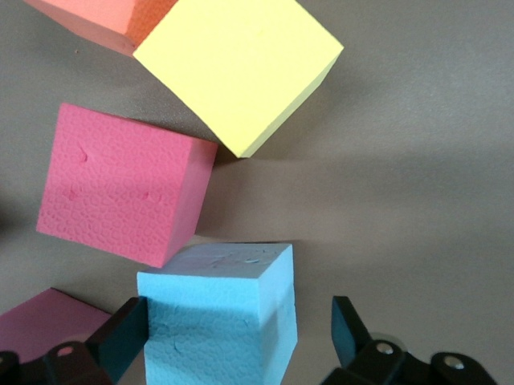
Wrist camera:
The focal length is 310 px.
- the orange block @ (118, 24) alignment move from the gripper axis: Left 4.7 cm; up 13.5 cm
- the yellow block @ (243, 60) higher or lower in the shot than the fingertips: Higher
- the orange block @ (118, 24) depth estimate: 12.6 cm
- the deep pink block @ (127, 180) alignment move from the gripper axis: Left 4.6 cm; up 7.1 cm
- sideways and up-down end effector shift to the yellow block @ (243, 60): Right 0.4 cm; up 11.9 cm
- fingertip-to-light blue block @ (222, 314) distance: 3.1 cm
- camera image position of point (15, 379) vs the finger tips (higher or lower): Lower
